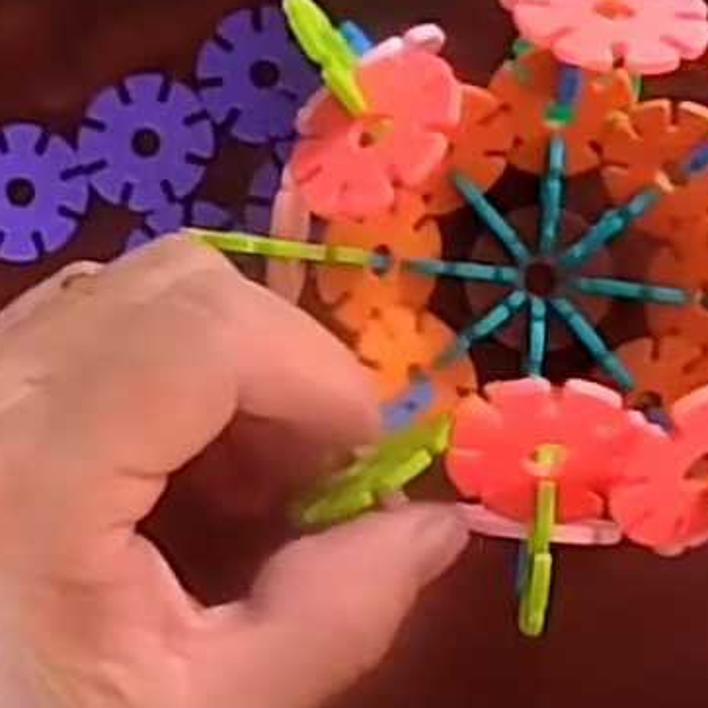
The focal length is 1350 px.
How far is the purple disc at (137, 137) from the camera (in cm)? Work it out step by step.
Edges: (145, 73), (145, 217)
True size: about 3.4 cm
Size in pixels = 217 - 73 = 144 px
Distance = focal length * true size / size in pixels = 1350 * 3.4 / 144 = 31.9 cm
